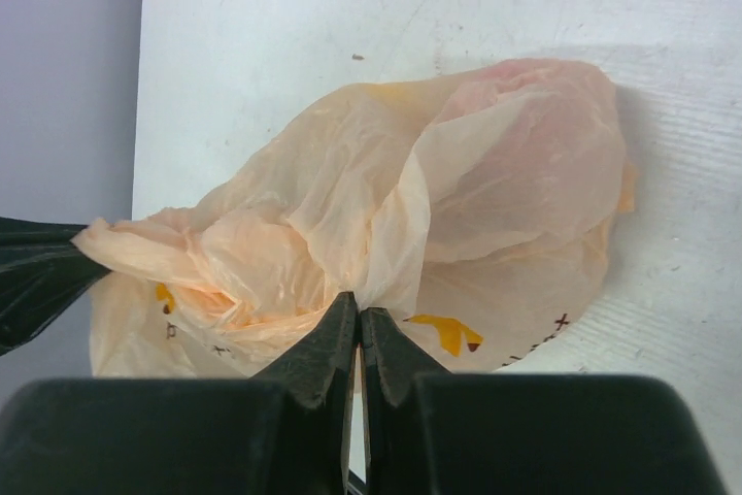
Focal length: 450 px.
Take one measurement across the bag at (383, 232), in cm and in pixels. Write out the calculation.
Actual span: about 28.7 cm
Opposite edges: (107, 276), (632, 194)
Span in pixels = sqrt((632 - 107)^2 + (276 - 194)^2) = 531 px
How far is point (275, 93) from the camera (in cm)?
42.0
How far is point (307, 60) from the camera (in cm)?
38.8
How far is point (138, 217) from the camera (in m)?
0.646
